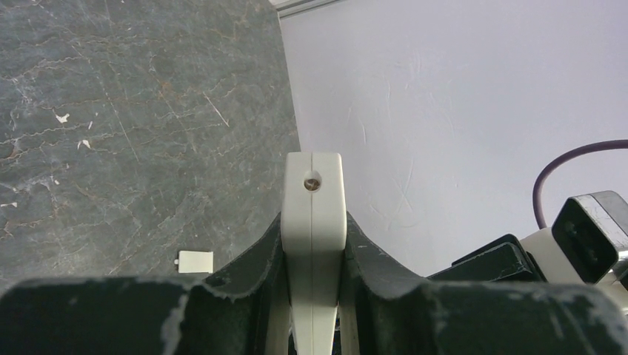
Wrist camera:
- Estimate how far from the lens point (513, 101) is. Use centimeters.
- ~73.5 cm
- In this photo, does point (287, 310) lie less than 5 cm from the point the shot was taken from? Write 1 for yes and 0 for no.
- 0
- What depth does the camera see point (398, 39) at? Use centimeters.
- ~79.2 cm
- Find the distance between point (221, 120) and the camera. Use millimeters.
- ~480 mm
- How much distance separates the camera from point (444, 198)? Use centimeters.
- ~78.7 cm
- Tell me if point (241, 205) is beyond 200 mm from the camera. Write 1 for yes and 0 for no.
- 1
